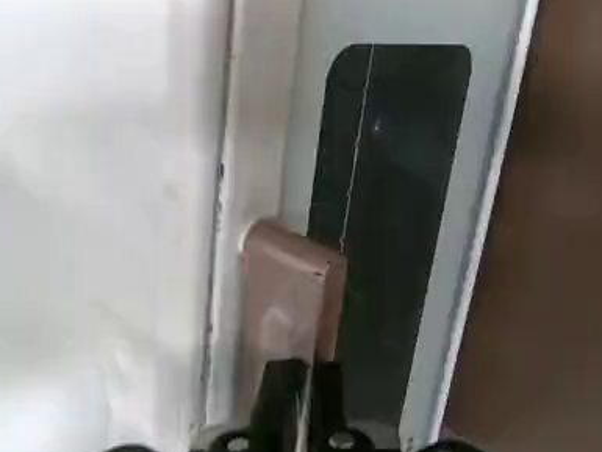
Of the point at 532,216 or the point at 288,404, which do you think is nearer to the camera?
the point at 288,404

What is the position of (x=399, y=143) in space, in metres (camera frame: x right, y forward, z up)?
(0.035, 0.210, 0.029)

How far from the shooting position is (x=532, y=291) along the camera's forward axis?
30.8 centimetres

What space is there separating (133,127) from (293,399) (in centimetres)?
7.7

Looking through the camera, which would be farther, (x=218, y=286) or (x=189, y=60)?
(x=218, y=286)

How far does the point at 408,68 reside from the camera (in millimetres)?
196

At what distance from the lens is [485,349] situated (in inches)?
13.16

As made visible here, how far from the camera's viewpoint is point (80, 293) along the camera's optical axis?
0.658 ft

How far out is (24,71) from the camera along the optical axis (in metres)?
0.19

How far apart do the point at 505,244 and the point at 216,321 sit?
202mm

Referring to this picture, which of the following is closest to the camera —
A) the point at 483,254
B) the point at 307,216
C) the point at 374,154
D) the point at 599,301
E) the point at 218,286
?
the point at 218,286

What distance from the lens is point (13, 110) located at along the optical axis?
0.21 m

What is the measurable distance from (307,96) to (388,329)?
0.13 m

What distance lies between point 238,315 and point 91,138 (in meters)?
0.07

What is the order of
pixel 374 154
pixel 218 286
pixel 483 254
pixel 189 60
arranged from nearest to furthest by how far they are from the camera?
pixel 189 60 → pixel 218 286 → pixel 374 154 → pixel 483 254

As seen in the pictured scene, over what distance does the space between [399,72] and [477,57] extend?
0.192 ft

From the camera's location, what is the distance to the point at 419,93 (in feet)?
0.68

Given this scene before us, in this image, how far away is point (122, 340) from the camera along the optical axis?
0.18 metres

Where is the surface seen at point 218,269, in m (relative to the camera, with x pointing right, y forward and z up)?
(-0.020, 0.151, -0.010)

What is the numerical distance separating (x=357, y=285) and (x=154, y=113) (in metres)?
0.10

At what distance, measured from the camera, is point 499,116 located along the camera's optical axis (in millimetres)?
270

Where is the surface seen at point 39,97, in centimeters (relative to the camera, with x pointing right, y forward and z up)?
(-8.1, 19.0, 4.0)

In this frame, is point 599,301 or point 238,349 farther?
point 599,301
